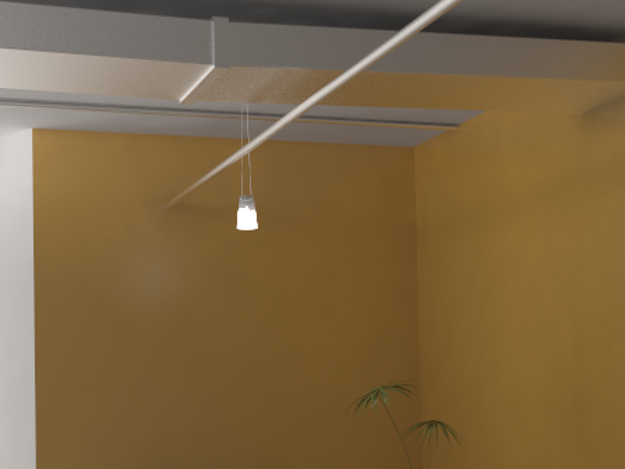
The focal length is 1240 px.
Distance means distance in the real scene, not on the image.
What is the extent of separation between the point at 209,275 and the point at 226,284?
192 millimetres

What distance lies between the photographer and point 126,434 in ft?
39.5

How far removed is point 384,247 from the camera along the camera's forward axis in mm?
13180

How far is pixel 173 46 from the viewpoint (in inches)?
320

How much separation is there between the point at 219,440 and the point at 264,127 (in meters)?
3.15

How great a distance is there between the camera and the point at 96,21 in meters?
7.98

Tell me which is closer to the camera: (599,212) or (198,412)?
(599,212)

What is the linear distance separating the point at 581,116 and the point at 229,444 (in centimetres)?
481

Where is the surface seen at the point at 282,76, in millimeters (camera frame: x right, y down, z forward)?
(-205, -1074, 8563)

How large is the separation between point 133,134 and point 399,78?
14.4ft

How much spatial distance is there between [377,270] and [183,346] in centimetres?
226

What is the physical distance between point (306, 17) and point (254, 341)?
4574mm

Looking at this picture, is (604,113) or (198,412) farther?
(198,412)

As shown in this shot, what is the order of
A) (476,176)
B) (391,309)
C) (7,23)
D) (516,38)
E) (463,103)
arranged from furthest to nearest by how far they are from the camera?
(391,309) > (476,176) > (463,103) > (516,38) > (7,23)

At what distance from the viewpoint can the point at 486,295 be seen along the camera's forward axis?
38.5 ft

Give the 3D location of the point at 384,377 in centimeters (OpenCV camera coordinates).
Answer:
(76, 151, 1298)

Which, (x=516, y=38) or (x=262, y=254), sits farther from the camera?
(x=262, y=254)

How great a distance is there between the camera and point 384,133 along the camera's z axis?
12.7 m

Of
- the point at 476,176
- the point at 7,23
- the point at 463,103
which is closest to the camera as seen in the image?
the point at 7,23

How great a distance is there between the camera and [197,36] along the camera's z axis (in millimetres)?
8187

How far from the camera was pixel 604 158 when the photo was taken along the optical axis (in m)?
9.87

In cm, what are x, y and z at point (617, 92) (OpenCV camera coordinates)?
(232, -107, 953)

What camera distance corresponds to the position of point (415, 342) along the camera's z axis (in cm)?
1315
